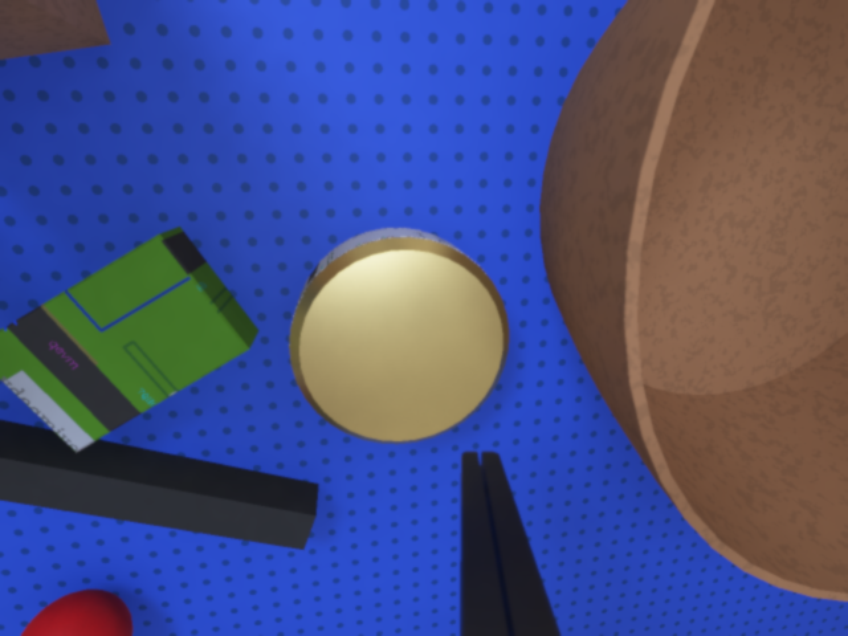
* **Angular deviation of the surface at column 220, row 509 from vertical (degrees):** 90 degrees
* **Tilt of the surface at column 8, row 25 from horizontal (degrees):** 90 degrees
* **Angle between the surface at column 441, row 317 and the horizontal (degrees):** 0 degrees
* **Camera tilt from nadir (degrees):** 20 degrees
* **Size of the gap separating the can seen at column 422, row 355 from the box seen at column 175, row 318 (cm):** 1.6 cm
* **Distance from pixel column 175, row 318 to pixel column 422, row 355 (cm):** 9.1 cm
